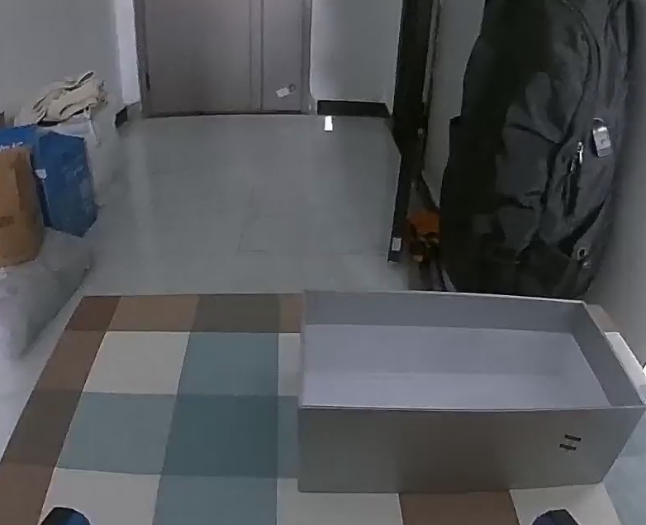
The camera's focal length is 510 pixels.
(1) What's the camera depth reading for the surface at (456, 333)?
Solution: 30.8 cm.
(2) Which is the closer of the two, the surface at (182, 192) or the surface at (40, 326)?
Solution: The surface at (40, 326).
(3) What's the distance from my viewpoint to the surface at (486, 373)?
Solution: 32.1 cm.
(4) How far from the surface at (412, 163) is the surface at (95, 367)?
Solution: 94.0 cm.
(5) How far is the surface at (486, 373) to the surface at (182, 192)?
Solution: 146.7 cm.
(6) What's the depth of the surface at (95, 367) in this frame?
Solution: 31.1 cm.
(7) If you measured from the camera, would the surface at (524, 149) or the surface at (412, 163) be closer?
Solution: The surface at (524, 149).
